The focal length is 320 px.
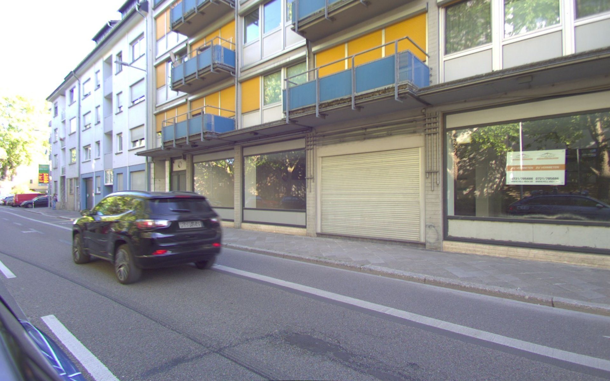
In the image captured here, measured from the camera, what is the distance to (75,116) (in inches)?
1183

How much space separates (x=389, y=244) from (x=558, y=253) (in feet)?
11.8

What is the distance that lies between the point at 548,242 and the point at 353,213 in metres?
4.67

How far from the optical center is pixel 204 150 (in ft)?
48.2

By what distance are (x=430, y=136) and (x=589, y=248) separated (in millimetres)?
3790

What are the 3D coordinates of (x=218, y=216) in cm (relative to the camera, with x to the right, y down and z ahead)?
(-130, 41, 502)

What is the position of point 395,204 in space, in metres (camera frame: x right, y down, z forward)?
(2.62, 0.41, 8.68)

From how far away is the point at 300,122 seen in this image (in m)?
9.65

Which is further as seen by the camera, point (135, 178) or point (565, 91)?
point (135, 178)

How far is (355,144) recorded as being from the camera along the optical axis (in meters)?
9.53

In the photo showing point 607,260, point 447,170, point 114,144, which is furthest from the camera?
point 114,144

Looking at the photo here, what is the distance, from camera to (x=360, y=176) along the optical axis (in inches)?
370

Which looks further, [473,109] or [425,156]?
[425,156]

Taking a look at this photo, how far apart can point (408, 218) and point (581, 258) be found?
3496 mm

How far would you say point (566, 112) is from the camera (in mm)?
6294

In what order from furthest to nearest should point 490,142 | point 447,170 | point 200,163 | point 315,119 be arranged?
point 200,163
point 490,142
point 315,119
point 447,170

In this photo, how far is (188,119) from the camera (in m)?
13.1

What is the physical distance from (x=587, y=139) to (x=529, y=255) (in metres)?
5.38

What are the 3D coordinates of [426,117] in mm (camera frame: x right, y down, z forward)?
(3205, -1764, 8023)

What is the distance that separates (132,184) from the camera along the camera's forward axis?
20820 millimetres

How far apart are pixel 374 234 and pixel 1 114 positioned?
97.4 metres

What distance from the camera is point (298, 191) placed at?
21.8m

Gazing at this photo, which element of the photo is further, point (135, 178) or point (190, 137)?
point (135, 178)
